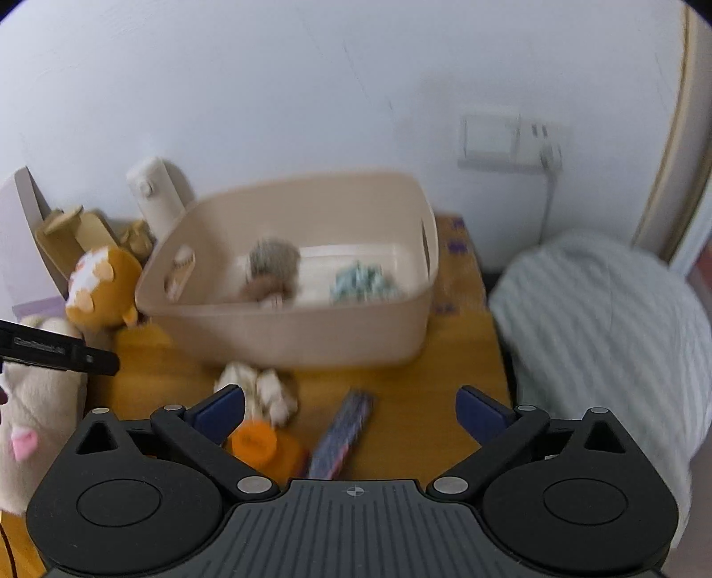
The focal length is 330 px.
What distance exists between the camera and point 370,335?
253 millimetres

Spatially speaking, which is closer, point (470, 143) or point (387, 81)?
point (387, 81)

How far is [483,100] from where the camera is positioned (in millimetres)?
321

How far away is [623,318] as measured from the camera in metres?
0.266

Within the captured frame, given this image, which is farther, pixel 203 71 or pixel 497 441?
pixel 203 71

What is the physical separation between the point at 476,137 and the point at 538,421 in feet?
1.265

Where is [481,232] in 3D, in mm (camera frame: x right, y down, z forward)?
(182, -112, 469)

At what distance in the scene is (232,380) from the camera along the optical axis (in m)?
0.272

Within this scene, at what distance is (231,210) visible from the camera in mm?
378

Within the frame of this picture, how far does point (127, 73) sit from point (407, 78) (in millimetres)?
384

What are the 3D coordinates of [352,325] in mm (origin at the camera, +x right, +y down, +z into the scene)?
(-6, 13, 242)

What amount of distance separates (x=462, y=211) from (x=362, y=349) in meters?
0.284

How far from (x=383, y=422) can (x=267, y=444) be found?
11.3 cm

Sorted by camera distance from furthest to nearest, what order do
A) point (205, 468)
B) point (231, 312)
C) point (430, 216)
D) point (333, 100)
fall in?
point (333, 100) → point (430, 216) → point (231, 312) → point (205, 468)

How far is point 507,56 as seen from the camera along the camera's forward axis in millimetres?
272

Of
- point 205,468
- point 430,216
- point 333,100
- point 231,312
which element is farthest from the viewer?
point 333,100

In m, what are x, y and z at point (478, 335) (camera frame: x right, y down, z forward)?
(0.120, 0.028, 0.323)

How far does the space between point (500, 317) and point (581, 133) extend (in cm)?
28.0

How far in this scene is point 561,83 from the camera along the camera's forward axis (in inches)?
11.05

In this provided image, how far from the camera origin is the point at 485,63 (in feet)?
0.936

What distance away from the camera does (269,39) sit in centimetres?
28.1

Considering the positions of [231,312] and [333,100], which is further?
[333,100]

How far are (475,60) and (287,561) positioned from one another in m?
0.428
